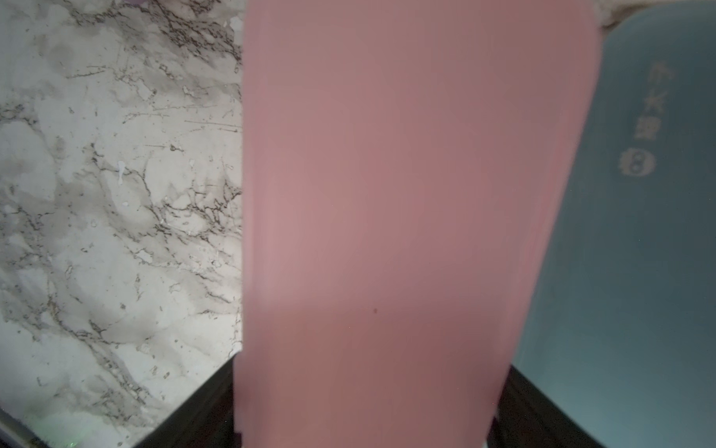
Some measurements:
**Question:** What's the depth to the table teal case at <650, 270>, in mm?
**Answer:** 106 millimeters

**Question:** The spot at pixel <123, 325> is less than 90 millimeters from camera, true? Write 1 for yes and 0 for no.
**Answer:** 0

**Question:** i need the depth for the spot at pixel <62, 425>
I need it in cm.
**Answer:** 20.2 centimeters

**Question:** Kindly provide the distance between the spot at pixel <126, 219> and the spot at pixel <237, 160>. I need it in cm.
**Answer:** 9.6 centimeters

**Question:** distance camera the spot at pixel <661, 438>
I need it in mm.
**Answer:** 108 millimeters

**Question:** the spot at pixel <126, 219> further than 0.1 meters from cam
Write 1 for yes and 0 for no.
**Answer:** 1

